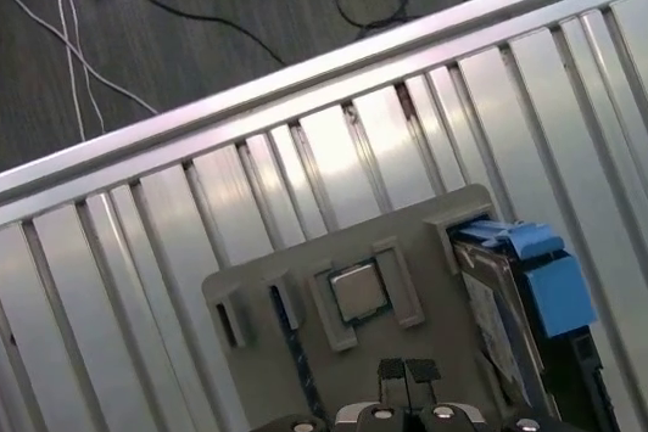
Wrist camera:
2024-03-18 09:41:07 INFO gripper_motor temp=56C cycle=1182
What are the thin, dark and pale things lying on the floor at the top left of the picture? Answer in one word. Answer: Cables
Can I get the width of the small square chip located at column 355, row 290 (centimetres)? Answer in JSON. Answer: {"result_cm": 3.1}
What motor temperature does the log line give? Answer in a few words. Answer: 56 °C
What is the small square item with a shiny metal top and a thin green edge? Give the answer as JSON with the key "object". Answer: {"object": "computer chip"}
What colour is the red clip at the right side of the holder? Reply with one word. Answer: Blue
